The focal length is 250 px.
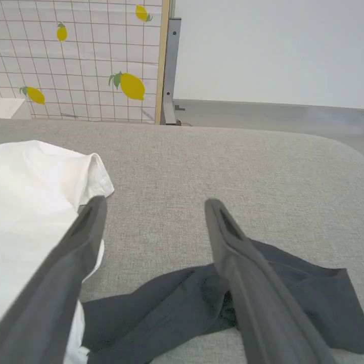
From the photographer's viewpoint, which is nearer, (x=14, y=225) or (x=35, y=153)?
(x=14, y=225)

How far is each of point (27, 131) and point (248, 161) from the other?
0.31 metres

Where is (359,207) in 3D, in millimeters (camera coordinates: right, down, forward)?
(205, 29, 317)

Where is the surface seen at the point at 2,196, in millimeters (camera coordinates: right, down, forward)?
(-158, 13, 198)

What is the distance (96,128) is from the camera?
35.7cm

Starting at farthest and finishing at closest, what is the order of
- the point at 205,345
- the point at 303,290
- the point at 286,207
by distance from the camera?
the point at 286,207 > the point at 303,290 > the point at 205,345

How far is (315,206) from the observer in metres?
0.30

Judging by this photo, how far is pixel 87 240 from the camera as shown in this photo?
3.11 inches

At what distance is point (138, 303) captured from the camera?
18.8 centimetres

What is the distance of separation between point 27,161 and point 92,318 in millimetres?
153

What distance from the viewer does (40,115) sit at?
0.84m

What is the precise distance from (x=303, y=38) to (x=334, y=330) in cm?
101.9

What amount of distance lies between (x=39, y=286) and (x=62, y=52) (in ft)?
2.73

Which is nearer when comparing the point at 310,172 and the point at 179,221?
the point at 179,221

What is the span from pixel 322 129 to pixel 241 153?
1.02 meters

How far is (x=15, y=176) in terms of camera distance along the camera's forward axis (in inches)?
8.28

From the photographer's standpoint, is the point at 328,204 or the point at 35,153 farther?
the point at 328,204

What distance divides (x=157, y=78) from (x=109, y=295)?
73.8cm

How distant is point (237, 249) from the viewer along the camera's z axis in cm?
8.3

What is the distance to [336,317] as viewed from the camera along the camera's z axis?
0.695 feet

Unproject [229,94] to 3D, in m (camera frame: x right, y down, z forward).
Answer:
(0.196, -0.362, 1.070)

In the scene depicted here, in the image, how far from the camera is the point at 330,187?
0.34m

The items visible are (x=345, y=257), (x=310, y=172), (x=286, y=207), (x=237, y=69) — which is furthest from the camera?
(x=237, y=69)
